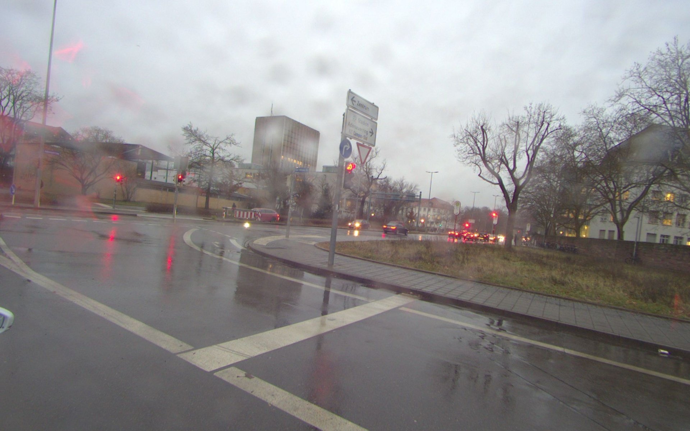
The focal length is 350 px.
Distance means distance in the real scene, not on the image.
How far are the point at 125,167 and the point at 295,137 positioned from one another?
4158 centimetres

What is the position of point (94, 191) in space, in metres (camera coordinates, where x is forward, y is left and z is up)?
(49.03, 34.85, 4.44)

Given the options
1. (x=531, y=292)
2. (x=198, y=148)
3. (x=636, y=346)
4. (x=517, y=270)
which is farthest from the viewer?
(x=198, y=148)

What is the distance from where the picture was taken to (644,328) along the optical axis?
7.38 meters

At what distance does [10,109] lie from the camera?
998 centimetres

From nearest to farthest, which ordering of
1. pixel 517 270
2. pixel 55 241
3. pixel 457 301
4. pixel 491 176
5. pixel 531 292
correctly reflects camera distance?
pixel 457 301, pixel 531 292, pixel 55 241, pixel 517 270, pixel 491 176

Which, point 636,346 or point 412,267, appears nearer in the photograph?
point 636,346

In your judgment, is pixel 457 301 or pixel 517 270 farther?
pixel 517 270

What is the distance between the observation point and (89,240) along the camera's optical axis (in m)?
10.5

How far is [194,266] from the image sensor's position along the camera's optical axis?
852 cm

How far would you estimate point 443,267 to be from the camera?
12.7 meters

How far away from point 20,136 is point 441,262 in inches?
614

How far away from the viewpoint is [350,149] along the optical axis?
11205mm

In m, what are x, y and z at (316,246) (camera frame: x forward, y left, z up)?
(15.48, 1.29, -0.89)

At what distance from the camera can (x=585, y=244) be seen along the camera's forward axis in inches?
1806

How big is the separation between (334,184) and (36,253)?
908cm

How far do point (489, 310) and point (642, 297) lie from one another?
578 cm

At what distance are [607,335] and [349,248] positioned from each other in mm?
10062

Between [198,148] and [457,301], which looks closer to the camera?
[457,301]

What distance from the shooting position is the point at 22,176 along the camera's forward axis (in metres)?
10.3

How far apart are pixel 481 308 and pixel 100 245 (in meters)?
10.1

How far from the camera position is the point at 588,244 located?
44.9 meters

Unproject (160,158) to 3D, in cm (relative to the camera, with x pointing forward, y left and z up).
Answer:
(7625, 4005, 1378)
